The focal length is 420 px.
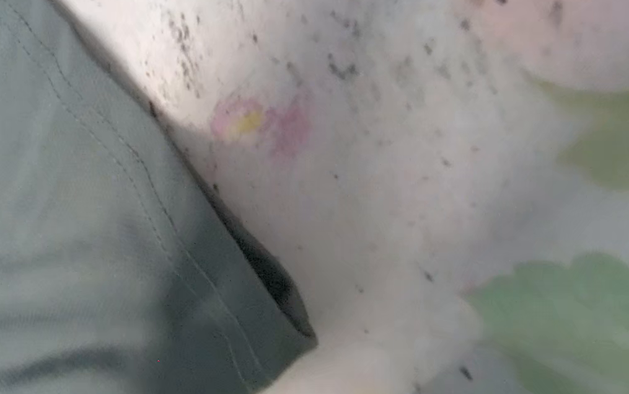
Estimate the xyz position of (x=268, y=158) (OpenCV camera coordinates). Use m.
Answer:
(-0.012, -0.009, 0.105)

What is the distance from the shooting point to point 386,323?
0.097 m

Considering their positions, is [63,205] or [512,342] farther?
[63,205]

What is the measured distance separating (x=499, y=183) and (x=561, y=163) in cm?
1.0

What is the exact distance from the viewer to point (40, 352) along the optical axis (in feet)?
0.425

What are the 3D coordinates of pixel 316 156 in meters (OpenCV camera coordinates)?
(0.000, -0.009, 0.101)

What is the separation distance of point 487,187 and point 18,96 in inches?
5.57

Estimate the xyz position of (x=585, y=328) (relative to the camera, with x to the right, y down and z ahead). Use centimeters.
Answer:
(4.8, 2.3, 8.7)

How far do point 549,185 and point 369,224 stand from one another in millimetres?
33

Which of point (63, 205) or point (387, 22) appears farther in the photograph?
point (63, 205)

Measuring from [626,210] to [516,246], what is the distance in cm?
1.7

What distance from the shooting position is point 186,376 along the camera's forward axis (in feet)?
0.372

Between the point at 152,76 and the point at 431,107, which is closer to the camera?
the point at 431,107

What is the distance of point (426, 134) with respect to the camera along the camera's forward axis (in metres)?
0.095

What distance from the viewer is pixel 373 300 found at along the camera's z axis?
98 mm

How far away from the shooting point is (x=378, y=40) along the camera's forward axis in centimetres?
9.7

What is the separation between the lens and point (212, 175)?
110 mm

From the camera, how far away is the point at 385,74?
97mm

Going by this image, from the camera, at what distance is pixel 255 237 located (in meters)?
0.106

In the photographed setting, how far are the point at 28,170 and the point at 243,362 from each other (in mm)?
96
